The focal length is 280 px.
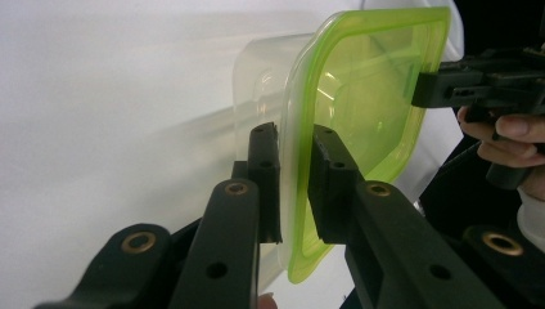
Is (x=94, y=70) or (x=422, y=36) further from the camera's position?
(x=422, y=36)

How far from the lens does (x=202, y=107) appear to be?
160 mm

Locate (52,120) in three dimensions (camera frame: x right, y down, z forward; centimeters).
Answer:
(-8.9, -1.4, 11.2)

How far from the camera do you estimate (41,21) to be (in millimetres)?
118

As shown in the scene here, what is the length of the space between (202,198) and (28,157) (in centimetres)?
7.3

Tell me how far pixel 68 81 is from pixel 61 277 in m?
0.079

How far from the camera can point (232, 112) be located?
0.172 metres

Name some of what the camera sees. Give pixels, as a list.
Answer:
- clear tub (260, 97)

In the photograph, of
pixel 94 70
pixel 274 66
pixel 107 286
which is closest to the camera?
pixel 107 286

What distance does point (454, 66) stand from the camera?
187 mm

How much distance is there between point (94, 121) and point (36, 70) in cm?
2.8

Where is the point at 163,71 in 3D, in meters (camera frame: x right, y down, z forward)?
(-0.058, -0.044, 0.149)

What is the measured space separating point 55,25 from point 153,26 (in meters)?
0.045

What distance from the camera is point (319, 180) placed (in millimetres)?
88

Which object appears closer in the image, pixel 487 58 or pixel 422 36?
pixel 422 36

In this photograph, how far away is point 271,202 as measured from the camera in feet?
0.273

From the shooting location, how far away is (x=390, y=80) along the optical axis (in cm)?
17.9

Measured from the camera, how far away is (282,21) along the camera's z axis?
0.226 metres
